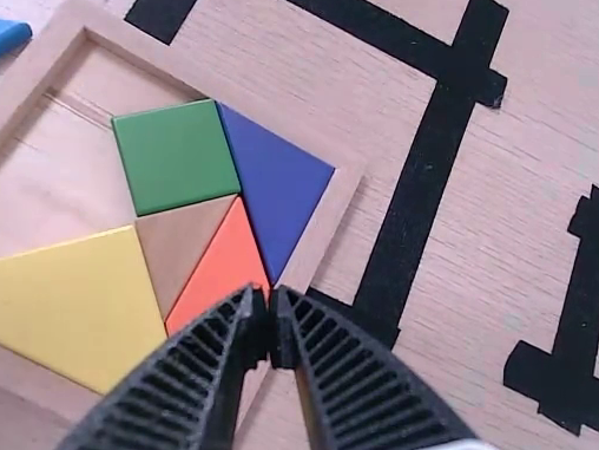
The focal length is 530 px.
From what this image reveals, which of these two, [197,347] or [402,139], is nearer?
[197,347]

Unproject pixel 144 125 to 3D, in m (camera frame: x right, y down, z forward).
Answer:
(-0.053, -0.034, 0.183)

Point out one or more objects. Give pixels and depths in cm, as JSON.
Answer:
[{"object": "orange triangle", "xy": [221, 273], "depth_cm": 17.5}, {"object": "tan triangle", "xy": [179, 249], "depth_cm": 17.4}]

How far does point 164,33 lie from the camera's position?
0.203m

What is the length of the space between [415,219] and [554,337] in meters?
0.069

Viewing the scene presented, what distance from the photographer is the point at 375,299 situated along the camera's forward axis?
0.192m

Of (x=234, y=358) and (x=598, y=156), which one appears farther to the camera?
(x=598, y=156)

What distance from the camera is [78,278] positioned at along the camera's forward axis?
0.166 m

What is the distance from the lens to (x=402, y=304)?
0.194 meters

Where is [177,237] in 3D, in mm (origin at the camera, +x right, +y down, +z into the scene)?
(-40, 4, 175)

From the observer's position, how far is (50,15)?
0.195 meters

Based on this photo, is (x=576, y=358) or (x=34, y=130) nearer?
(x=34, y=130)

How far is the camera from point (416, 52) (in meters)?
0.224

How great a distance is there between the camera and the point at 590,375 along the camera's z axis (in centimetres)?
20.2

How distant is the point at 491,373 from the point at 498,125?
101 millimetres

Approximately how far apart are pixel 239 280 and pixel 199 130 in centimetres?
5.4

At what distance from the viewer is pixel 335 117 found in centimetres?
20.8

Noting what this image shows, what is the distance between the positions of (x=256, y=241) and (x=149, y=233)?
0.035 meters
